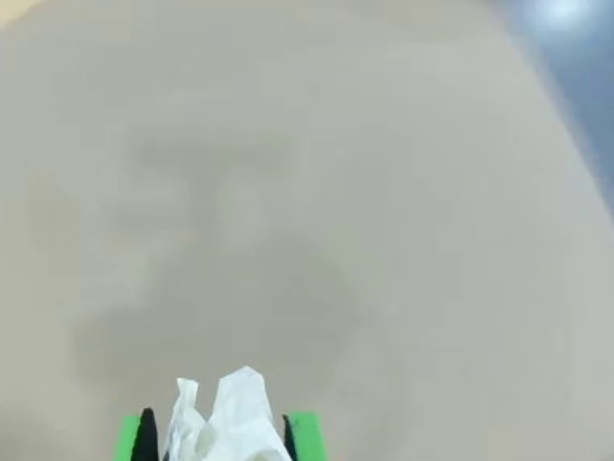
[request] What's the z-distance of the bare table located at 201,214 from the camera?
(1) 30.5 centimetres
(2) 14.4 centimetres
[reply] 1
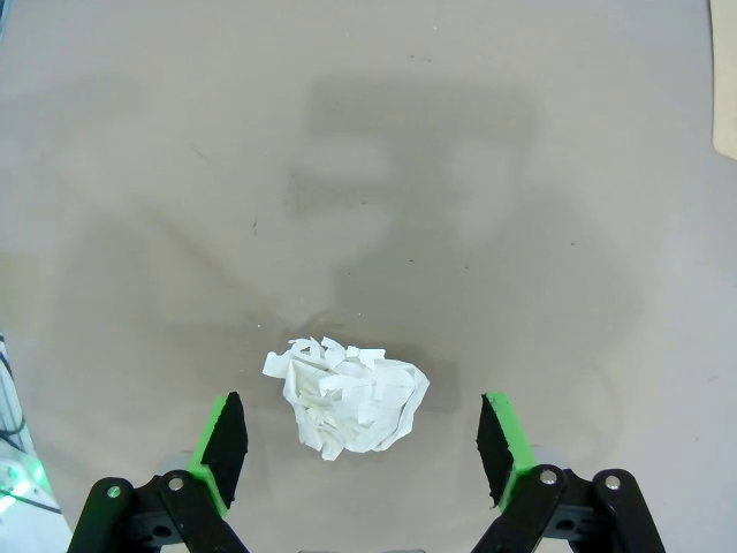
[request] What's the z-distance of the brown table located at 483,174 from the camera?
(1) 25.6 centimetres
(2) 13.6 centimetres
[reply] 2
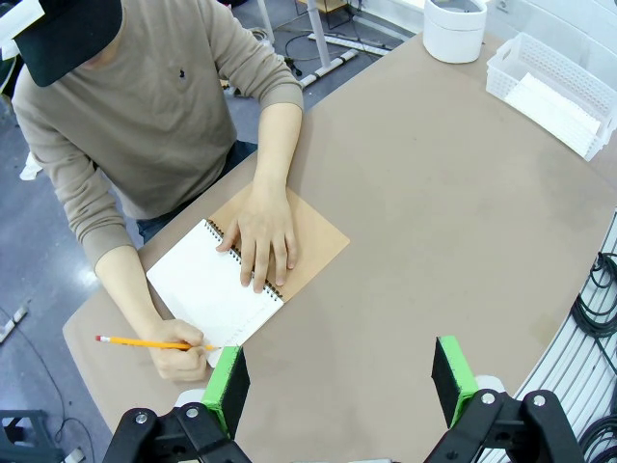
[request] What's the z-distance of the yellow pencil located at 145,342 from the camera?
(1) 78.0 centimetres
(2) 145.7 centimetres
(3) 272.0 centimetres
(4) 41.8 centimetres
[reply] 4
